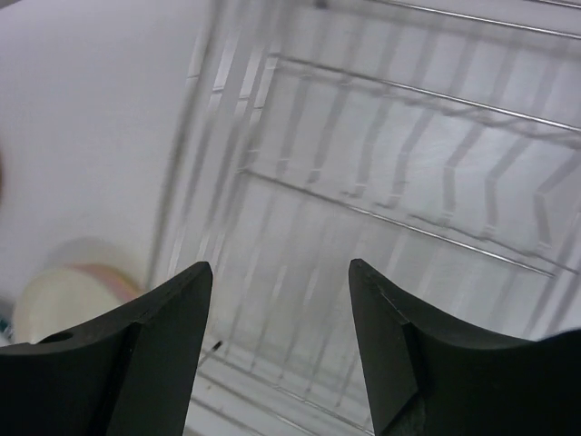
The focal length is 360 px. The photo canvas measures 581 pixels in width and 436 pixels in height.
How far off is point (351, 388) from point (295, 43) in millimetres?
337

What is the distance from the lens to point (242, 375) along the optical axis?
38.4 centimetres

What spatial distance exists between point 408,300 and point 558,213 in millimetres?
265

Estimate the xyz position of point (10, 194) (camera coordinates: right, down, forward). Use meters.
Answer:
(-0.366, -0.034, 0.461)

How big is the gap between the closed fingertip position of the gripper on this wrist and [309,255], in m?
0.203

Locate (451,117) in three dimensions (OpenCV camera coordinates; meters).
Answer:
(0.136, -0.088, 0.304)

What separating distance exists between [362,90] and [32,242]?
444mm

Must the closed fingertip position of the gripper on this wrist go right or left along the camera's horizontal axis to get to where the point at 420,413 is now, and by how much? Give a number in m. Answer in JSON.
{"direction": "right", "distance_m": 0.030}

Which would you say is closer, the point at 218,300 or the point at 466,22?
the point at 466,22

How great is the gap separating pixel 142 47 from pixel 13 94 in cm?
19.8

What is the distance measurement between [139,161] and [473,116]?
338mm

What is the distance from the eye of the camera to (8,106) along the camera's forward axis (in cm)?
45.0

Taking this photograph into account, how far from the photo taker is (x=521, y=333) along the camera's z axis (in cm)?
30.2

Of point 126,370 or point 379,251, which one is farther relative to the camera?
point 379,251

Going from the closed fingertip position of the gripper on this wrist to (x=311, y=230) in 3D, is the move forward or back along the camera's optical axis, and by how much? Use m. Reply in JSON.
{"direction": "forward", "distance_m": 0.198}

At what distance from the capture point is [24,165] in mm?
450

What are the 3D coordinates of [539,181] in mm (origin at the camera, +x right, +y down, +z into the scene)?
(201, -32, 289)

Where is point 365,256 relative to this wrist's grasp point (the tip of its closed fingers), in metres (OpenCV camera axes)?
(0.073, 0.014, 0.186)

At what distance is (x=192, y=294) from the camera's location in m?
0.121

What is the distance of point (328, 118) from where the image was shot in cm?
33.4

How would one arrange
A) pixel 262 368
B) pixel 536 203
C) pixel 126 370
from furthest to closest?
pixel 262 368, pixel 536 203, pixel 126 370

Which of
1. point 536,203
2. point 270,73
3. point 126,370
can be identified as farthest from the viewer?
point 270,73

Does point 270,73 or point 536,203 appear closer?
point 536,203

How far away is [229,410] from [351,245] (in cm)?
23.0

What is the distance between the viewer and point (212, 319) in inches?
15.27

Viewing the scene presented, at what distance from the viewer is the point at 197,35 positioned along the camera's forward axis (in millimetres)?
367

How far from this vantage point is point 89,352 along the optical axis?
62 mm
